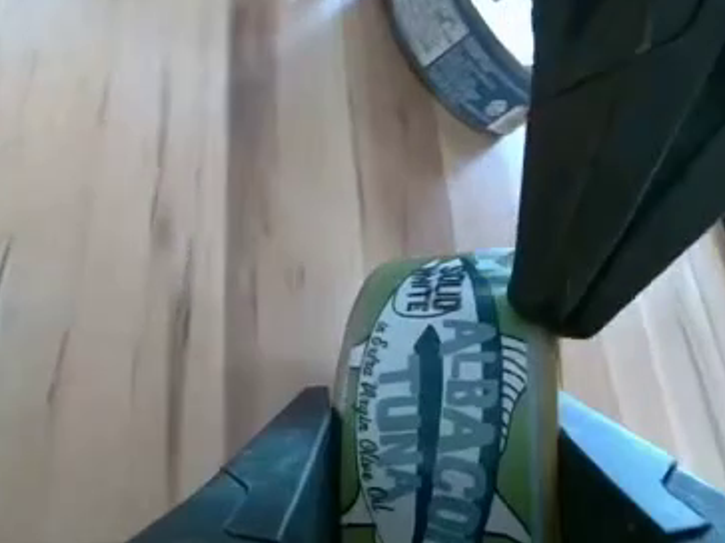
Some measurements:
Pixel column 370, row 50 and the green side wall at column 454, row 404: which of them is farther from the lens? Return JSON.
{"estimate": "pixel column 370, row 50"}

Straight-line distance, pixel column 210, row 282 to the green side wall at column 454, row 404 (centimeters)? Return JSON.
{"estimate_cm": 7.7}

Next, the distance between the green label at column 448, row 446 and pixel column 352, row 350. In centimeters, please. Return JSON.
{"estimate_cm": 2.2}

camera to the green label at column 448, row 446 distance pls
In centimeters, please. Return JSON.
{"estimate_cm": 8.7}

